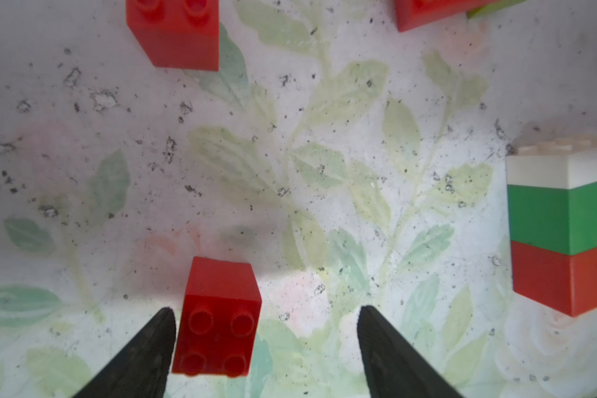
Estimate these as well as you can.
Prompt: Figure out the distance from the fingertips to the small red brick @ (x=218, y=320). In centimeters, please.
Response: 2.0

